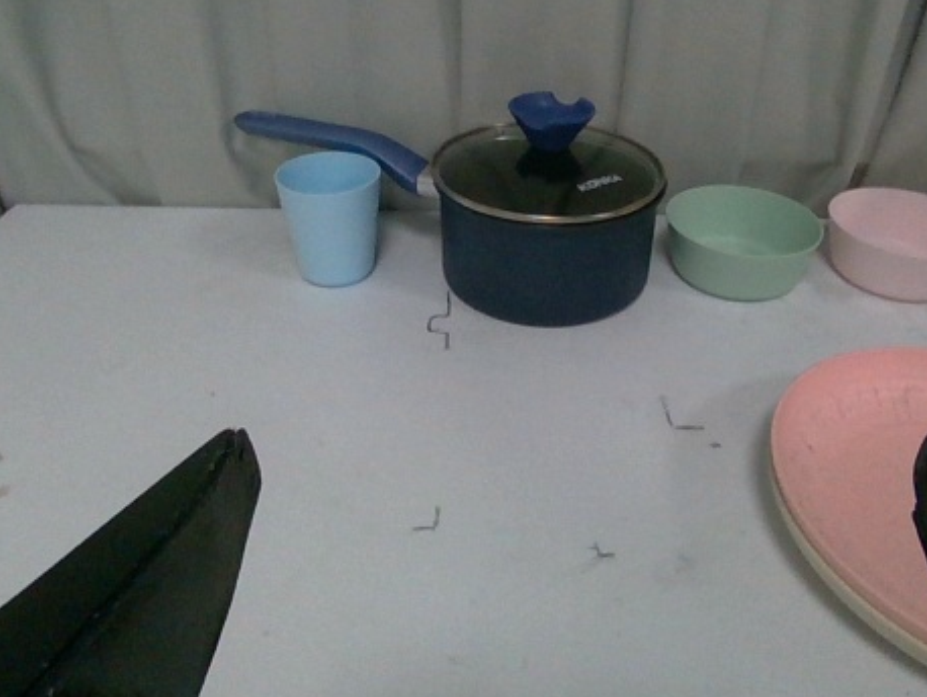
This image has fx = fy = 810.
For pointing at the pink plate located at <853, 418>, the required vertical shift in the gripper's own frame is down.
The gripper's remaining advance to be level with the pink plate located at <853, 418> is 28.6cm.
